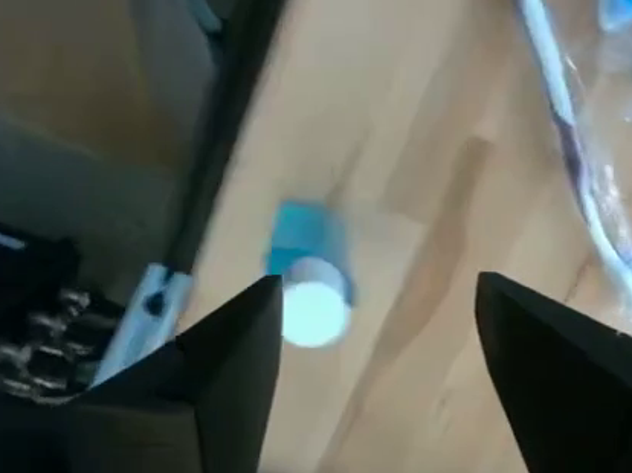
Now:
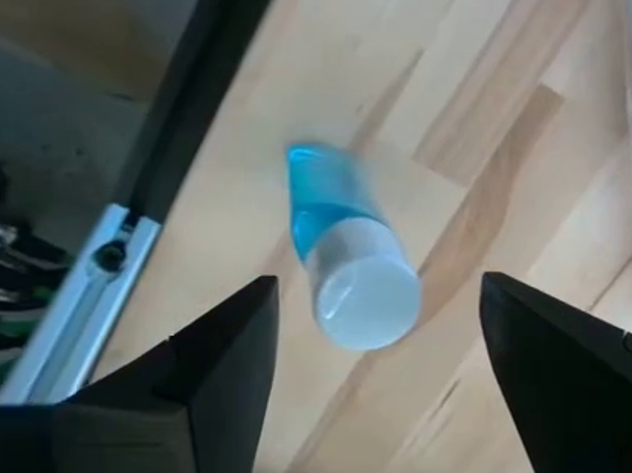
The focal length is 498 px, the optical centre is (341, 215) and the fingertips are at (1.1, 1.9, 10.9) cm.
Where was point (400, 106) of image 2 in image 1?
[364, 164]
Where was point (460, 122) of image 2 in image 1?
[414, 172]
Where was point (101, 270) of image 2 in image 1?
[146, 316]
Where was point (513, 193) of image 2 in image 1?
[467, 225]
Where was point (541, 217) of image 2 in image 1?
[494, 242]
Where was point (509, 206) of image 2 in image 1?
[465, 236]
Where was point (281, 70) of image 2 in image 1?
[269, 146]
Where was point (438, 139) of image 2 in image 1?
[398, 187]
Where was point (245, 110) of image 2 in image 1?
[245, 175]
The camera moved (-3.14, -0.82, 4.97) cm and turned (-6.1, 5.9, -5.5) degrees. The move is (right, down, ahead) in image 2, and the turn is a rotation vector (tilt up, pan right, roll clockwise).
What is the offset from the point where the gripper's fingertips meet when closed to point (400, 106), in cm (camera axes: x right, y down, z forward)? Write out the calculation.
Same point in image 1: (364, 164)
Lens distortion: small
Corrected for the turn = (364, 164) rotated by (6.1, -5.9, 5.5) degrees = (320, 110)
Disparity in x = 320 - 400 = -80 px
Pixels from centre = 320 - 341 = -21 px
Depth = (focal length × move right - pixels from centre × move ahead) / disparity = (498 × (-3.14) - (-21) × 4.97) / (-80) = (-1563.72 - (-104.37)) / (-80) = -1459.35 / (-80) = 18.2 cm
Right of the camera = (x - centre x) × depth / focal length = (400 - 341) × 18.2 / 498 = 2.2 cm
Down from the camera = (y - centre y) × depth / focal length = (106 - 215) × 18.2 / 498 = -4.0 cm
Offset = (right, down, depth) - fingertips = (2.2, -4.0, 18.2) - (1.1, 1.9, 10.9) = (1.1, -5.9, 7.3) cm
Between the fingers? no
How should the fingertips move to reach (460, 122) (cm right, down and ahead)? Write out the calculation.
Same point in image 1: (414, 172)
Lens distortion: small
Corrected for the turn = (414, 172) rotated by (6.1, -5.9, 5.5) degrees = (369, 123)
Disparity in x = 369 - 460 = -91 px
Pixels from centre = 369 - 341 = 28 px
Depth = (focal length × move right - pixels from centre × move ahead) / disparity = (498 × (-3.14) - 28 × 4.97) / (-91) = (-1563.72 - 139.16) / (-91) = -1702.88 / (-91) = 18.7 cm
Right of the camera = (x - centre x) × depth / focal length = (460 - 341) × 18.7 / 498 = 4.5 cm
Down from the camera = (y - centre y) × depth / focal length = (122 - 215) × 18.7 / 498 = -3.5 cm
Offset = (right, down, depth) - fingertips = (4.5, -3.5, 18.7) - (1.1, 1.9, 10.9) = (3.4, -5.4, 7.8) cm
Between the fingers? no
